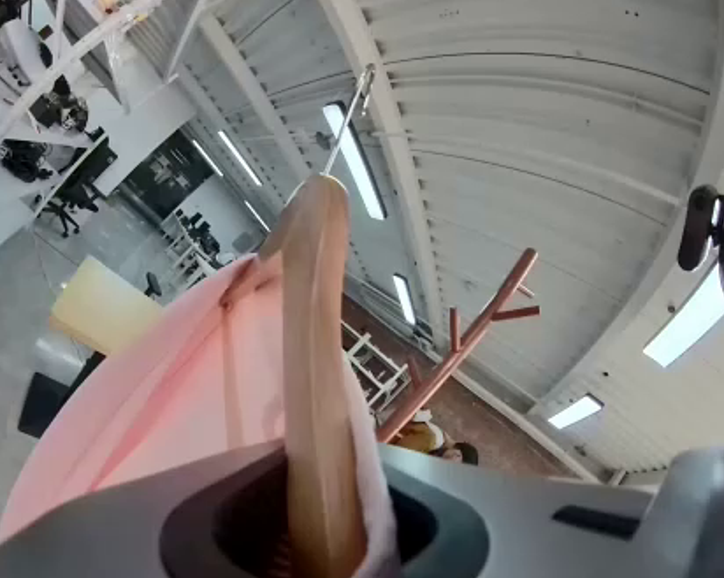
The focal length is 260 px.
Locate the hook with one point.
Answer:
[362,90]

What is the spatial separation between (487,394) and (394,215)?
3.33m

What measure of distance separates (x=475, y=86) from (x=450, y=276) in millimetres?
2268

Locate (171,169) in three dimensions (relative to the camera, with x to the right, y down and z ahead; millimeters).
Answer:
(-3886, -2625, 4481)

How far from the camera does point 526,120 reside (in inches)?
53.49

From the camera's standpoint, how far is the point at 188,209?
197.29 inches

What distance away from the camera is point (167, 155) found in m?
4.29

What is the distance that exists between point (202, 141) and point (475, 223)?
5.40 m

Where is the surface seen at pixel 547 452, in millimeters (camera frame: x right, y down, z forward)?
(3100, 2534, 3519)

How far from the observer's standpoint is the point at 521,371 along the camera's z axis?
362.5 centimetres

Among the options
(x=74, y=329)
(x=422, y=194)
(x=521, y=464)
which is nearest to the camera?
(x=74, y=329)

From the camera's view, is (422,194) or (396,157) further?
(422,194)

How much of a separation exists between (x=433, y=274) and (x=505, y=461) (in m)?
3.23

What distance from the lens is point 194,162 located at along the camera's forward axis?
4.71 meters

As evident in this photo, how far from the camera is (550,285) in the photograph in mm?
2162

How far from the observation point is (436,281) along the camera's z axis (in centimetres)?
370.4

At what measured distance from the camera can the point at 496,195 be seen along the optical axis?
6.453ft

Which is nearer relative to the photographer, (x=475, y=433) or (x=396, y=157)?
(x=396, y=157)
